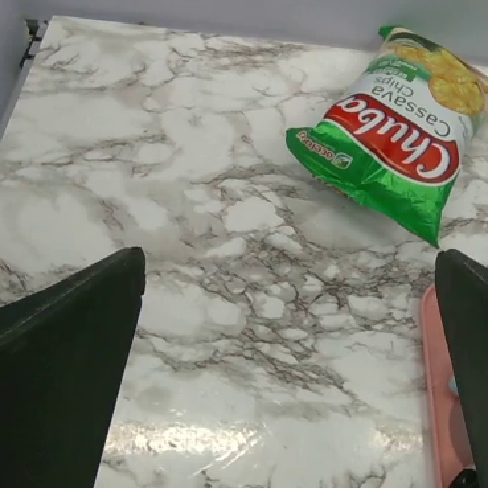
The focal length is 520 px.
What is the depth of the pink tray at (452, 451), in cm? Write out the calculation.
Physical span: about 16.3 cm
Edge pixels: (431, 287), (454, 476)
Apparent span = sqrt((454 - 431)^2 + (476 - 287)^2) = 190 px
Distance = focal length * physical span / apparent span = 520 * 16.3 / 190 = 44.6 cm
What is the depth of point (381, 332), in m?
0.48
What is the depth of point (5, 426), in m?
0.08
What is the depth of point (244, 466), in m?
0.41
